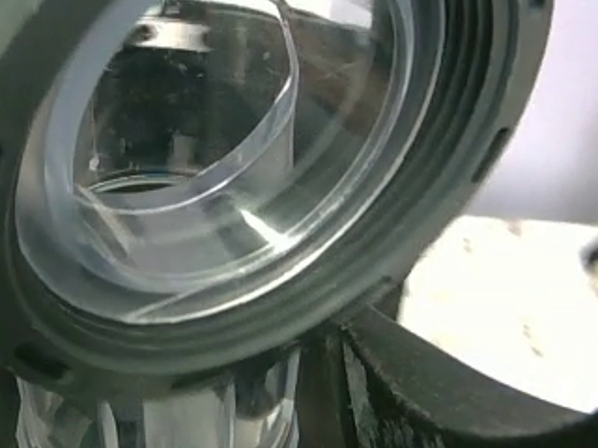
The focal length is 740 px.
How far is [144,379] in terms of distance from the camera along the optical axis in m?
0.105

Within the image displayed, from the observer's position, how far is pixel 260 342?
111mm

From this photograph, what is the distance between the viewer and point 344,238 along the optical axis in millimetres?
116

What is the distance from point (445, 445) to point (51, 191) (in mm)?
57

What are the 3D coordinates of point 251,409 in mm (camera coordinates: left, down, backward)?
(9, 33, -134)

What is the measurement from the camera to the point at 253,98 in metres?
0.120

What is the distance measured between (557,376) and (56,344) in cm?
64.1

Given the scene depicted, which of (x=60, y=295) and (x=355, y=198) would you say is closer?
(x=60, y=295)

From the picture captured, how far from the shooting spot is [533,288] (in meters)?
0.735

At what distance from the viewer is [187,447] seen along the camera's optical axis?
0.432 ft

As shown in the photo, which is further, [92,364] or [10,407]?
[10,407]

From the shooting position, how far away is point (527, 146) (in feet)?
2.513

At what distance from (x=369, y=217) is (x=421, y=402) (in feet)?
0.141

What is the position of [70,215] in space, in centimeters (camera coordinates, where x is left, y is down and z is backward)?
(3.1, -0.1, -9.7)

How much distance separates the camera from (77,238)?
99 mm

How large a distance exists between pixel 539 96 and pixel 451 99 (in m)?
0.640

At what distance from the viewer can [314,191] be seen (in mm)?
118

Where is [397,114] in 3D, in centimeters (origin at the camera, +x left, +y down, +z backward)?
(-1.5, -1.7, -11.8)

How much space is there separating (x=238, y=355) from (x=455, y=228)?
0.694 metres
